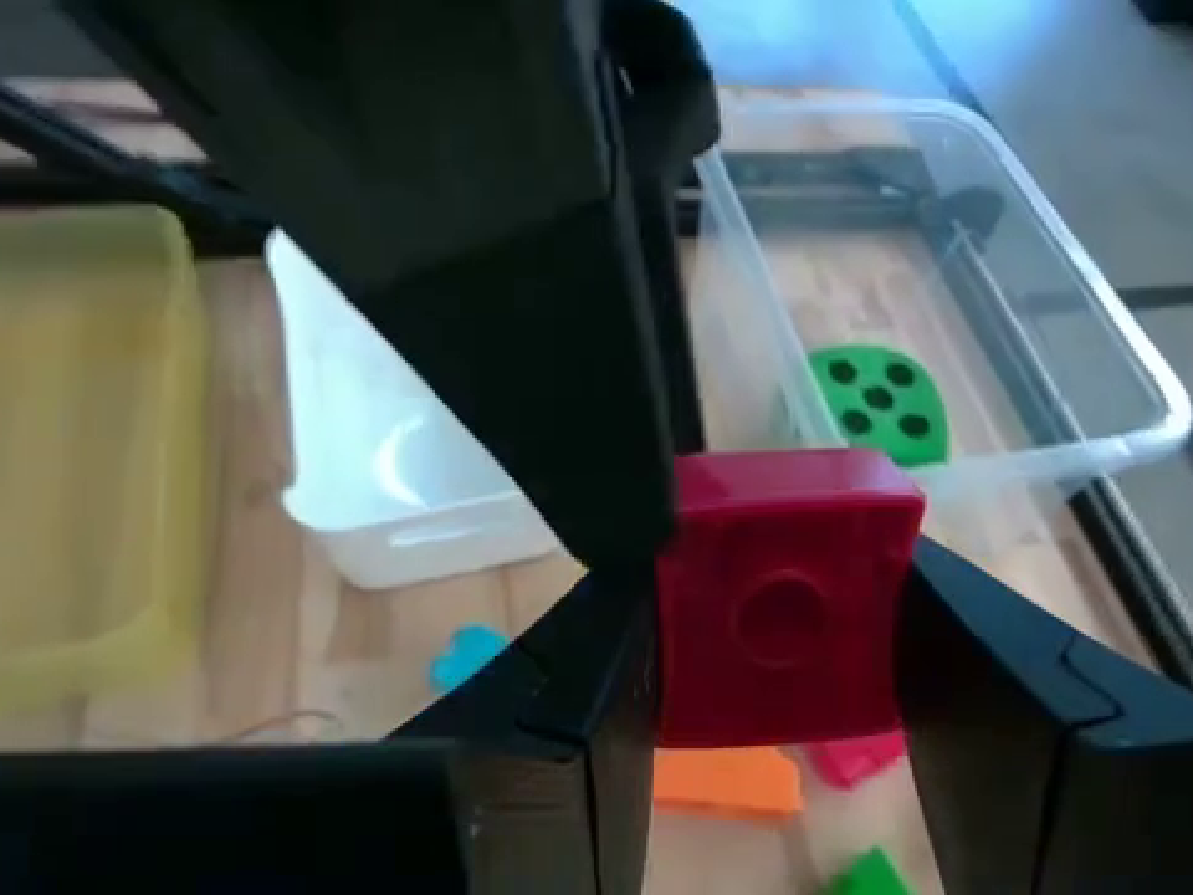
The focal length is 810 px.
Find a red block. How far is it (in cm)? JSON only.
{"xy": [776, 617], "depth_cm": 9.3}
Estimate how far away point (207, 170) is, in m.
0.536
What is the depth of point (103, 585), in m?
0.384
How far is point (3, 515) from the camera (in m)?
0.395
